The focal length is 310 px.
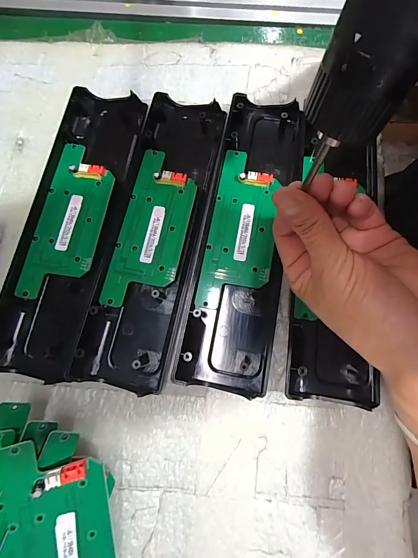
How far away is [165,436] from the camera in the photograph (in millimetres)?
246

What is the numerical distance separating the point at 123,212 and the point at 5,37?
27.0 centimetres

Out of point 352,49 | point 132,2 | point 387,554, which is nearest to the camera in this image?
point 352,49

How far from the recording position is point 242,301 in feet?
0.821

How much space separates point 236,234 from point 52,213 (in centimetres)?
15.9

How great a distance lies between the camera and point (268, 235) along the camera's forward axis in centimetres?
24.8

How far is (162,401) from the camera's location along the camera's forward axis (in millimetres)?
250

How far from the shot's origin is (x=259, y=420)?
0.240 m

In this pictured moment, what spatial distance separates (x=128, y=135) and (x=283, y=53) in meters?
0.180

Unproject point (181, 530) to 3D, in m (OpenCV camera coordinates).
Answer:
(-0.017, 0.166, 0.238)

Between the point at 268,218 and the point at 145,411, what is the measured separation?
175 mm

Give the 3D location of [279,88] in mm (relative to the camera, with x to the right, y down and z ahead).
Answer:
(70, -190, 278)

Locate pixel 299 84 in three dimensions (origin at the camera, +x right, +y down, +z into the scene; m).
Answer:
(0.090, -0.196, 0.278)

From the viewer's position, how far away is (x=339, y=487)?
22.8 centimetres

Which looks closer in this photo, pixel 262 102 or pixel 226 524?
pixel 226 524

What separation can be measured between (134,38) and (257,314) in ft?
1.048

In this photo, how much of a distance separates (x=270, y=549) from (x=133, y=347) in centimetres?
16.2

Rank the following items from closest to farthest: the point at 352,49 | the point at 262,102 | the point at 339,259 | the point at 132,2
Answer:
the point at 352,49 → the point at 339,259 → the point at 262,102 → the point at 132,2

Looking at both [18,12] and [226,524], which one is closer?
[226,524]

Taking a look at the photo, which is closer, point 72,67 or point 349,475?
point 349,475

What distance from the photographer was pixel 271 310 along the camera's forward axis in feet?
0.814

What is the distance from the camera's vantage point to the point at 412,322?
5.68 inches

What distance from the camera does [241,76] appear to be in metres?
0.282
